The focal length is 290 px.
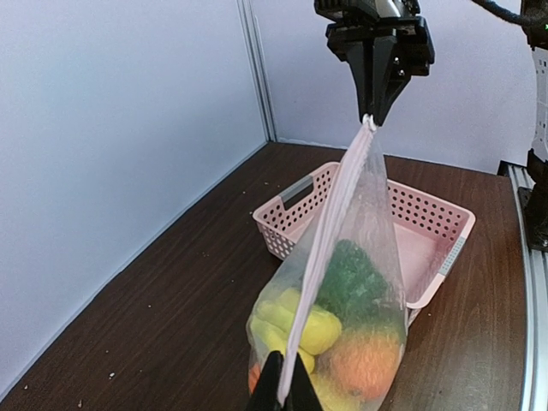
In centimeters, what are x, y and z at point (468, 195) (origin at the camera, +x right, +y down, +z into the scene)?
(40.2, -4.0, 52.9)

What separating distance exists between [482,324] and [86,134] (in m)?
0.718

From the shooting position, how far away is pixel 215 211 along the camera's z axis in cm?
63.4

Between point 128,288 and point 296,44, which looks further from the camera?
point 296,44

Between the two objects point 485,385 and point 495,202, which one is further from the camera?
point 495,202

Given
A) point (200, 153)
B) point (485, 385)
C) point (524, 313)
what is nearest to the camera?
point (485, 385)

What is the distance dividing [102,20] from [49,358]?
0.639 m

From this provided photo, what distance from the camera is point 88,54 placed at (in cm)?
39.4

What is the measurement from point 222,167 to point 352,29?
587 millimetres

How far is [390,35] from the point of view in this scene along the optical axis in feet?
0.683

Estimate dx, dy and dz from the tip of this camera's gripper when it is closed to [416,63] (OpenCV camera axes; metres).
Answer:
(0.132, -0.201, 0.143)

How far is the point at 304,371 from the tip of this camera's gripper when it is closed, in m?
0.019

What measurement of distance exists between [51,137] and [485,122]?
93.0cm

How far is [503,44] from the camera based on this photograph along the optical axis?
0.440m

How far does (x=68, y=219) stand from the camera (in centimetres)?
43.3

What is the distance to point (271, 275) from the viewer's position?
0.461m

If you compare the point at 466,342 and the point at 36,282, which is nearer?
the point at 466,342

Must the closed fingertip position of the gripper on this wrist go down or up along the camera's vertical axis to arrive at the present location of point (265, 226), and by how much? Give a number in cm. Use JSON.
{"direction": "up", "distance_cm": 3.5}

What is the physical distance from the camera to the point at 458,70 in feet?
1.759

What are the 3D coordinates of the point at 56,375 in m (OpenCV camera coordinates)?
(-0.385, 0.276, 0.336)

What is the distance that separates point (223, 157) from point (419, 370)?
0.674m

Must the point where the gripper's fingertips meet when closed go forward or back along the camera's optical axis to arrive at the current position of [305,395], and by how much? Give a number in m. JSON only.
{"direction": "back", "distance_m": 0.028}

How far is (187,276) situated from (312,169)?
0.394 metres

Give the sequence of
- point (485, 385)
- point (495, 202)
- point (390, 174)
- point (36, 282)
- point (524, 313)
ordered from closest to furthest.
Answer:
1. point (485, 385)
2. point (524, 313)
3. point (36, 282)
4. point (495, 202)
5. point (390, 174)

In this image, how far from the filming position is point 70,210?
436mm

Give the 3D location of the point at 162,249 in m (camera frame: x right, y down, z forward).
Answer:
(-0.247, 0.073, 0.559)

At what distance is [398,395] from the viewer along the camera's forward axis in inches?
10.83
